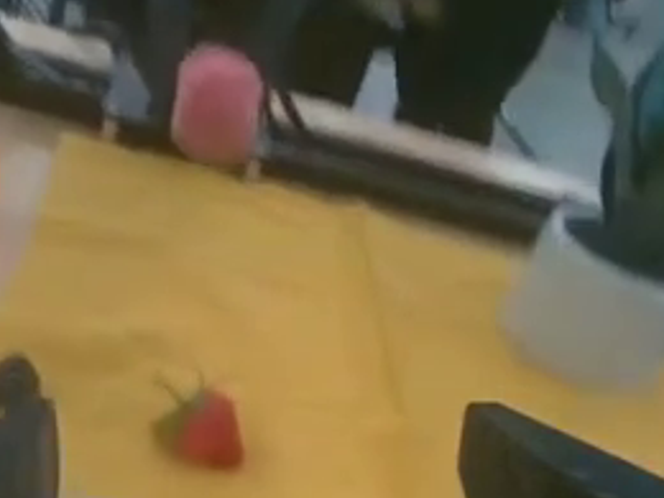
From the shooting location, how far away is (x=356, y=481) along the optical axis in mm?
386

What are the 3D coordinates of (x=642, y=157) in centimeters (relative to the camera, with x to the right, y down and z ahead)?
(16.7, -4.9, 50.8)

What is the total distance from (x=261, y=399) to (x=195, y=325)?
0.059 meters

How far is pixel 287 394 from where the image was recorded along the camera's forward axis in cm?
42.0

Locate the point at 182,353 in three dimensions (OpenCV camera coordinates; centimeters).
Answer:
(-7.6, 5.3, 41.6)

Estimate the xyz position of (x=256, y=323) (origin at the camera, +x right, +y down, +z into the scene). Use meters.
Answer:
(-0.043, 0.041, 0.464)

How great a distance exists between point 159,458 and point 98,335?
0.083 meters

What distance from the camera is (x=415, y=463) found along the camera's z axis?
1.355 ft

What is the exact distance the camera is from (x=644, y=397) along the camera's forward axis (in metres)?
0.551

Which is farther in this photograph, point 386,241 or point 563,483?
point 386,241

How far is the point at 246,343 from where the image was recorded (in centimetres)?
44.3

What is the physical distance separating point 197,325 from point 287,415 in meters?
0.072

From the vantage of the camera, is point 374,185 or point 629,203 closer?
point 629,203

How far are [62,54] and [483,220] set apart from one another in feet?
1.162

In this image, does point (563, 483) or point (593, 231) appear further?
point (593, 231)

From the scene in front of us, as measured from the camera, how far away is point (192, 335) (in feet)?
1.416

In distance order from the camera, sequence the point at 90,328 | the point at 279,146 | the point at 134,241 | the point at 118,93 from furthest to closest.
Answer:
the point at 279,146
the point at 118,93
the point at 134,241
the point at 90,328

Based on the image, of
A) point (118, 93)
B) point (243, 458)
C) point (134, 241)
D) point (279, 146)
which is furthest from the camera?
point (279, 146)

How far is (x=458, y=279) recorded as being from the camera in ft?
1.965

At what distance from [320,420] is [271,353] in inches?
2.00

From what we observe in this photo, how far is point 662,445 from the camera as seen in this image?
0.509 meters

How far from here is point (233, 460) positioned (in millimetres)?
357

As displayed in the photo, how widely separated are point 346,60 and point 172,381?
172mm
